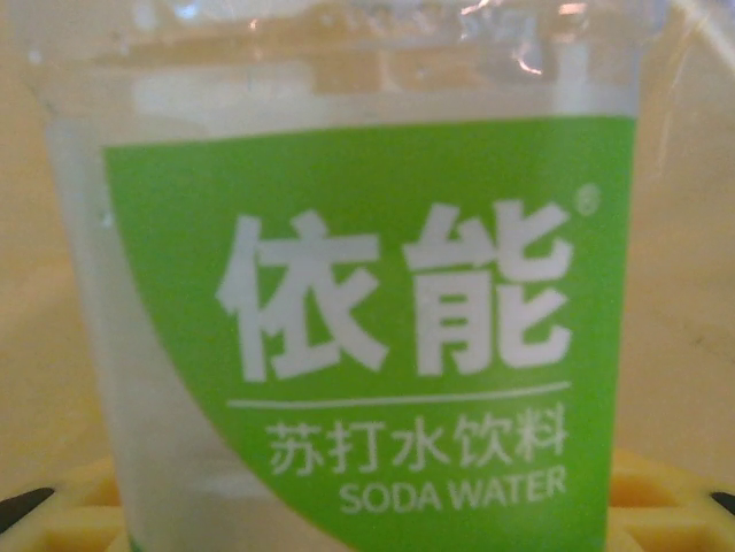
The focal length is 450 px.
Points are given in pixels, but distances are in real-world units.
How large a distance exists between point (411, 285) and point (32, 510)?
0.058 m

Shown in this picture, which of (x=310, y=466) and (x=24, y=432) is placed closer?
(x=310, y=466)

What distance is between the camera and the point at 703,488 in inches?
2.48

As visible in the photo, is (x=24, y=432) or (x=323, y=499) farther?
(x=24, y=432)

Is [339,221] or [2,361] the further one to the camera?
[2,361]

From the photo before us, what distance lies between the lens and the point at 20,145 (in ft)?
0.475

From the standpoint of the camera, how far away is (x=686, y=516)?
56 mm

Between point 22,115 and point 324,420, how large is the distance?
0.149 metres

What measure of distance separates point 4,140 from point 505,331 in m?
0.166

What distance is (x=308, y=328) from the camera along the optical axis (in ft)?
0.162

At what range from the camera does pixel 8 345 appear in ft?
0.558

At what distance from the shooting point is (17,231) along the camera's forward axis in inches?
6.43

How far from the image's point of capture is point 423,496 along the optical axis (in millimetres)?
51

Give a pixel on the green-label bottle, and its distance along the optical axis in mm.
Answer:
(368, 335), 49 mm

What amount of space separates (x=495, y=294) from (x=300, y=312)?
2.2 cm

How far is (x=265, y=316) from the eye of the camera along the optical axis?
0.162 feet

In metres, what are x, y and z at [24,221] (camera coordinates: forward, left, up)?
(0.162, 0.127, 0.020)

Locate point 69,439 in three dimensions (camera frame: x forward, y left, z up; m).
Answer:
(0.173, 0.118, -0.063)
